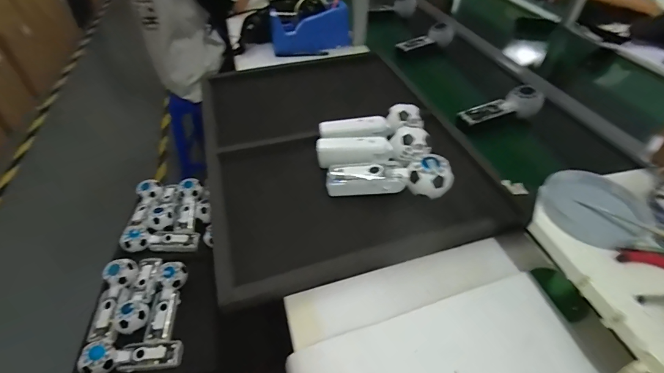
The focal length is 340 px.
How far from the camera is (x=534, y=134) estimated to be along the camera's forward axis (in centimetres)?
84.0

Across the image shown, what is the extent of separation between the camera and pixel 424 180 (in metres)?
0.466

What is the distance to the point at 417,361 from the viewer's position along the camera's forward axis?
356 millimetres

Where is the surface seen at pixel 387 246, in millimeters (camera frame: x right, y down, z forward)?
(70, 75, 430)

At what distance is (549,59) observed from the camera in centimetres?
116.6

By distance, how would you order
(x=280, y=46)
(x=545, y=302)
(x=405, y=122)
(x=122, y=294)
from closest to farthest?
(x=545, y=302), (x=405, y=122), (x=122, y=294), (x=280, y=46)

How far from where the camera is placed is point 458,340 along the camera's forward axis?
36.8 cm

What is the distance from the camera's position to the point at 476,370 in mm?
350

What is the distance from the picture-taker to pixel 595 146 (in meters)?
0.882

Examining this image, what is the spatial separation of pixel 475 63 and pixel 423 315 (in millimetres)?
738

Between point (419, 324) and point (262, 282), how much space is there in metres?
0.183

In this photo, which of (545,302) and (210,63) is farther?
(210,63)

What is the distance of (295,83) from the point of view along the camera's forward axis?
73.7 centimetres

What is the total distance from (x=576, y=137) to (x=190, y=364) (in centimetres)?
105.3

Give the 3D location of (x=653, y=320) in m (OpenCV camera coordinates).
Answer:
(0.276, 0.114, 0.294)

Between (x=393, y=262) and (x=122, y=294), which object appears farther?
(x=122, y=294)

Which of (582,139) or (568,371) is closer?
(568,371)

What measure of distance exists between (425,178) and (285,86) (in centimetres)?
40.2

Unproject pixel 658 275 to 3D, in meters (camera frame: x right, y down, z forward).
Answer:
(0.304, 0.083, 0.320)

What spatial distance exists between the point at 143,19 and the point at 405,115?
104.9 cm

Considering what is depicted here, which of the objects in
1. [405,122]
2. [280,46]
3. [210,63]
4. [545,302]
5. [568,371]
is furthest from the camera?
[210,63]

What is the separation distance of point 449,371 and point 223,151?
1.461 ft

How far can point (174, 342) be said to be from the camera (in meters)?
0.673
